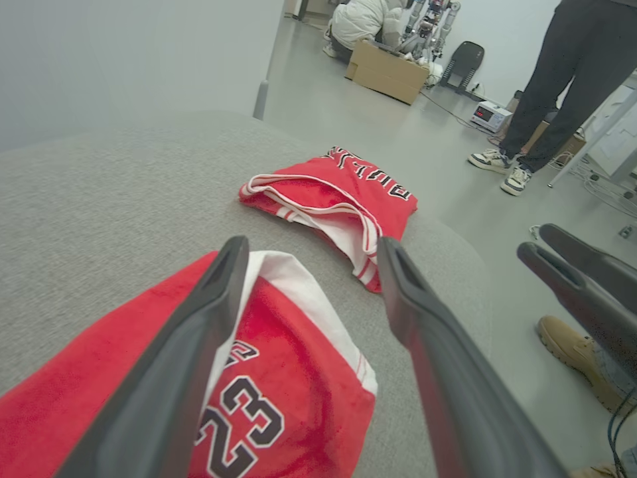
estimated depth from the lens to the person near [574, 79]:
1.6 m
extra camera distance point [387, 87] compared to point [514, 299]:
1.5 m
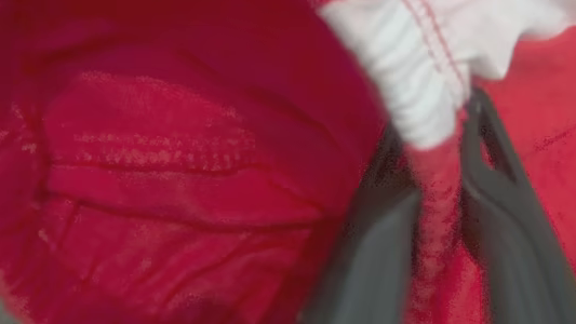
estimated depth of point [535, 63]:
0.1 m
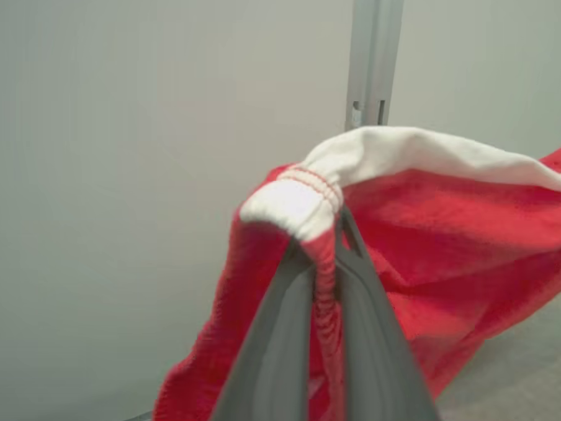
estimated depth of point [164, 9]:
0.3 m
